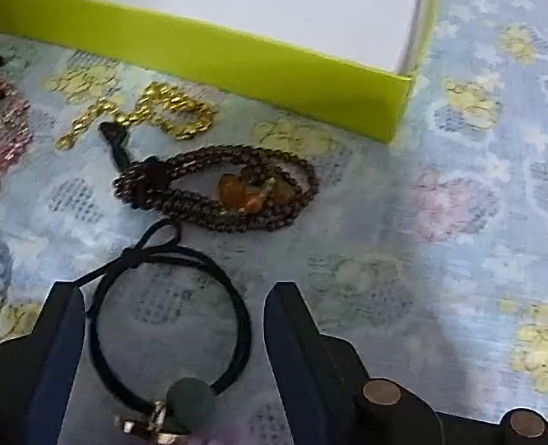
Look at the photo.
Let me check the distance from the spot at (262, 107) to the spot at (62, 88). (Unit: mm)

82

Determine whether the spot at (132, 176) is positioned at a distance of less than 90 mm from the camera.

No

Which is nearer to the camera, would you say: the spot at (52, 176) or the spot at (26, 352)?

spot at (26, 352)

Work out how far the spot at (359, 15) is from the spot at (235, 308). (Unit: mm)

152

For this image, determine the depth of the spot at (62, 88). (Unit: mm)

188

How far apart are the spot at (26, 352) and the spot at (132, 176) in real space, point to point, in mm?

87

